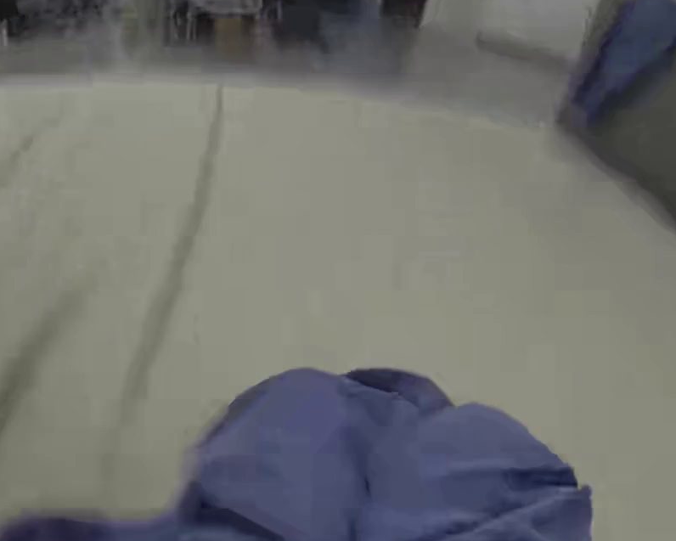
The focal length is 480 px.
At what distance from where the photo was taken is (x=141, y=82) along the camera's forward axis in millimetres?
1046

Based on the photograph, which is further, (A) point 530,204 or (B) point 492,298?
(A) point 530,204

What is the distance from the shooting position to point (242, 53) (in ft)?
11.75

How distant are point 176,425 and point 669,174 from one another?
1.03m

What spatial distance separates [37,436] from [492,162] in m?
0.90

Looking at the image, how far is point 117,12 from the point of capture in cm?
458.8

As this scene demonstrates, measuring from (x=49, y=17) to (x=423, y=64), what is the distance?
3.54 m

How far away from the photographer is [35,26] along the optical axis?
367.1 centimetres

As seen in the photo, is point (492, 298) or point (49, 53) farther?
point (49, 53)

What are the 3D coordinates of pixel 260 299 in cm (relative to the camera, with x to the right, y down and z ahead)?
(-8.0, 2.9, 49.3)

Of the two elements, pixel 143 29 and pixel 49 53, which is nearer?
pixel 49 53

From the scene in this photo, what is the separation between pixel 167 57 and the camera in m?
3.25

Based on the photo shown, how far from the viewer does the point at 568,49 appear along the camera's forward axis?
686.6 centimetres

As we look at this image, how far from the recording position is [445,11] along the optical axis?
21.303ft

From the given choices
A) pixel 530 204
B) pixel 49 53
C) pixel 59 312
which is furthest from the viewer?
pixel 49 53

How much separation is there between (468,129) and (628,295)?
2.053ft

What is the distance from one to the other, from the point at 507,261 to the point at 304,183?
314 millimetres

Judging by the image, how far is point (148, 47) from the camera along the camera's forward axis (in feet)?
11.43

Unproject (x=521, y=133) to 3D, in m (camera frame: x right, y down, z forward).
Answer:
(0.472, -0.370, 1.187)

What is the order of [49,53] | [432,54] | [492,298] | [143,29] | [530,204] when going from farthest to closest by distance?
1. [432,54]
2. [143,29]
3. [49,53]
4. [530,204]
5. [492,298]

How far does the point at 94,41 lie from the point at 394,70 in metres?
2.58

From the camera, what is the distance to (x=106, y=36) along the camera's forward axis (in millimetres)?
3785

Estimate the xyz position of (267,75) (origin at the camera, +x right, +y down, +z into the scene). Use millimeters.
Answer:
(-475, -1326, 3117)
